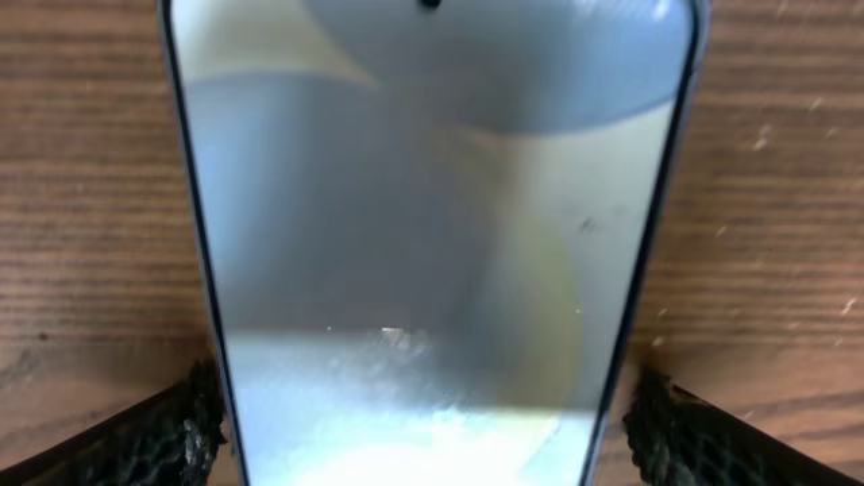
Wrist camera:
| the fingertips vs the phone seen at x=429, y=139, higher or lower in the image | Lower. |
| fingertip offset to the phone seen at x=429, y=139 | Right by 0.0 centimeters, up by 5.7 centimeters, back by 0.3 centimeters. |
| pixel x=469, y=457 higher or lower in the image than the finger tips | Lower. |
